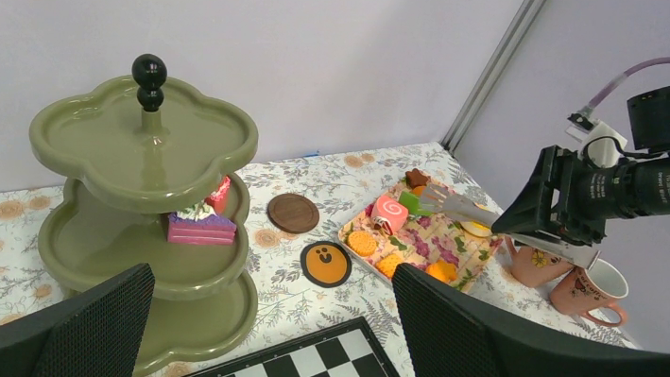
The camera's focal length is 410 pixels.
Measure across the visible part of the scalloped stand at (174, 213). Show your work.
Physical size ≈ 21.8 cm
Endpoints: (43, 223), (248, 208)
Size in pixels = sqrt((248 - 43)^2 + (223 - 208)^2) = 206 px
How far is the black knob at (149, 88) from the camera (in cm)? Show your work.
Physical size ≈ 4.9 cm
Endpoints: (149, 54), (149, 111)
Size in pixels = 111 - 54 = 57 px
Depth = focal length * physical size / size in pixels = 410 * 4.9 / 57 = 35.2 cm
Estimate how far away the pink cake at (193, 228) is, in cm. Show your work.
Physical size ≈ 7.1 cm
Endpoints: (169, 227), (236, 230)
Size in pixels = sqrt((236 - 169)^2 + (230 - 227)^2) = 67 px
Depth = focal length * physical size / size in pixels = 410 * 7.1 / 67 = 43.4 cm
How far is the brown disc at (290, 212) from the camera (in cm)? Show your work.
Physical size ≈ 8.8 cm
Endpoints: (268, 205), (317, 221)
Size in pixels = sqrt((317 - 268)^2 + (221 - 205)^2) = 52 px
Depth = focal length * physical size / size in pixels = 410 * 8.8 / 52 = 69.4 cm
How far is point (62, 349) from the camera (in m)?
0.083
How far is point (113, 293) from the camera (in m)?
0.110
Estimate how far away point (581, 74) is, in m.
0.709
